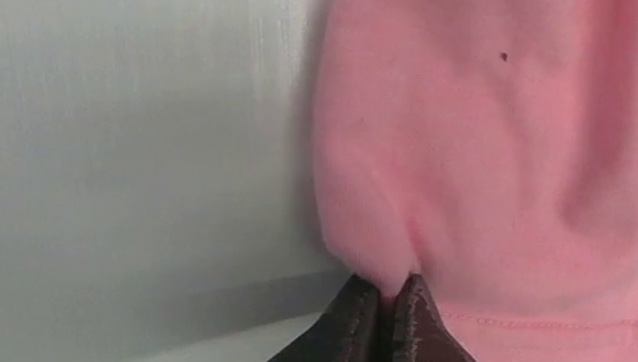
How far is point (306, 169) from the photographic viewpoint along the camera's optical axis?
0.434 ft

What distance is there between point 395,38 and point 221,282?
2.45 inches

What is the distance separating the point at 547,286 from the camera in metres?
0.150

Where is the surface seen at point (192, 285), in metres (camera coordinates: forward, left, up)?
(0.140, 0.025, -0.021)

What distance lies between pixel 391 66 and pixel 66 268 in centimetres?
7.2

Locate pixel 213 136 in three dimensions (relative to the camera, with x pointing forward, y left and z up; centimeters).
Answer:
(12.5, 1.9, 0.8)

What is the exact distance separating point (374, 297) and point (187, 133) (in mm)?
46

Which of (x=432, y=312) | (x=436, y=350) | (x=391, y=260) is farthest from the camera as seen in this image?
(x=391, y=260)

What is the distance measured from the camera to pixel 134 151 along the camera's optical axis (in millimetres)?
123

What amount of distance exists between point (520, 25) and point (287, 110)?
0.047m

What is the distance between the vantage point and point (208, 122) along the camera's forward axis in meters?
0.123

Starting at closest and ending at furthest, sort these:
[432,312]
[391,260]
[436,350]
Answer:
[436,350] < [432,312] < [391,260]

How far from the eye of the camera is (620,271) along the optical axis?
0.150m

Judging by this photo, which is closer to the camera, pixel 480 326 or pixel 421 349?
pixel 421 349

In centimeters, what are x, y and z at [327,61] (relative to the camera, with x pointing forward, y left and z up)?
(12.0, -0.2, 2.2)

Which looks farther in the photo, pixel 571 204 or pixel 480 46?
pixel 571 204

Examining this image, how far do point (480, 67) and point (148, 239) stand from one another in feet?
0.237

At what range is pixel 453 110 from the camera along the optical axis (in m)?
0.127

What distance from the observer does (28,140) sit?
119 mm

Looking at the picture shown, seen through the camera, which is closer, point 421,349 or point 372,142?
point 421,349

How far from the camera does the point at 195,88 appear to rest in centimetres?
12.0

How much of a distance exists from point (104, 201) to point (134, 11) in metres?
0.036

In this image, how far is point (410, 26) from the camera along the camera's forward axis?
11.8 cm
